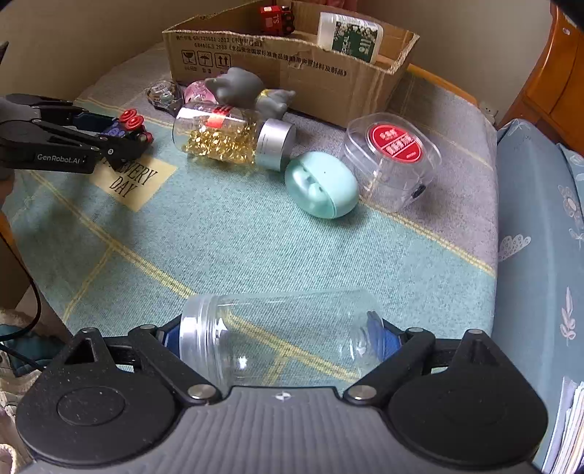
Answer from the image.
How far does the spot at [158, 272] lie from the point of view of this shot, in centimeters?
17.2
How far would I have to move to get from the red round label at [395, 143] to the spot at [187, 389] in a straight line, in centimeters?
20.6
What's the z-distance of the red round label at [395, 143] from the camera, in centimeters?
18.6
How much extra depth does the spot at [57, 209] have over the spot at [187, 389], in centimeters?
13.3
Find the depth of the spot at [90, 311]. Give it in centimeters.
15.5
Figure out whether the spot at [133, 63] or the spot at [285, 359] is nearer the camera.
spot at [285, 359]
Give the 3D distance separating the spot at [57, 209] and the spot at [90, 311]. Give it in centimeters.
11.7
How far away does the spot at [87, 95] sit from the point where this was shot, in centimeters?
27.2
